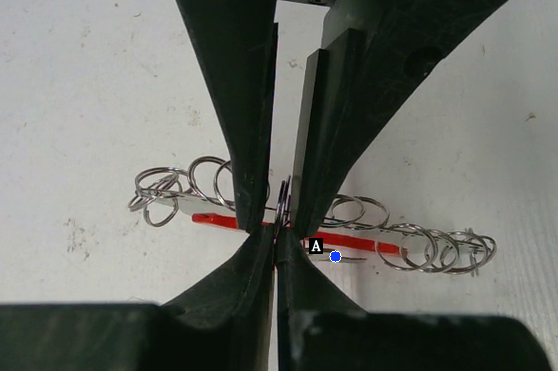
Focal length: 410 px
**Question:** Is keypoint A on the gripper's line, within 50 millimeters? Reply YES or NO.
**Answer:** NO

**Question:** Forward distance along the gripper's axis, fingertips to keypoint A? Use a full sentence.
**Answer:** Counting only the direction the gripper points, keypoint A is ahead of the jaw tips by 41 millimeters.

